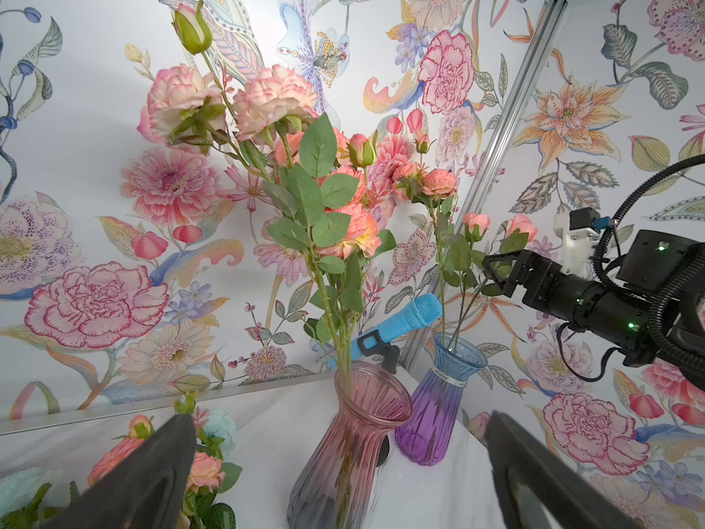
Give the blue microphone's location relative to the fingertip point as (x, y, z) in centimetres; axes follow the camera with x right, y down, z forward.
(12.9, 2.5, 39.0)
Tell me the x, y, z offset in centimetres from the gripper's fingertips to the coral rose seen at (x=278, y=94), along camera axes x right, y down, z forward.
(-4.9, -17.3, 13.9)
